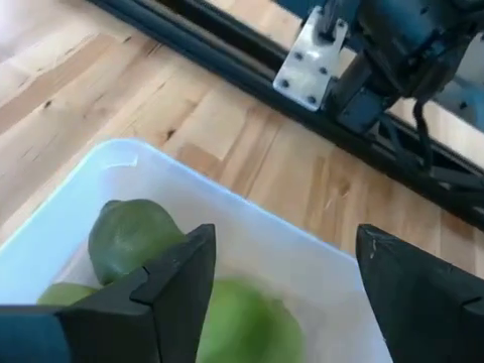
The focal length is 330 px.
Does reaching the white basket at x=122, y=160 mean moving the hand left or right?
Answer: For the white basket at x=122, y=160, it's left.
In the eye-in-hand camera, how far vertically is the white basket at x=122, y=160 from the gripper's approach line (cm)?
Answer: Target offset 0.9 centimeters up.
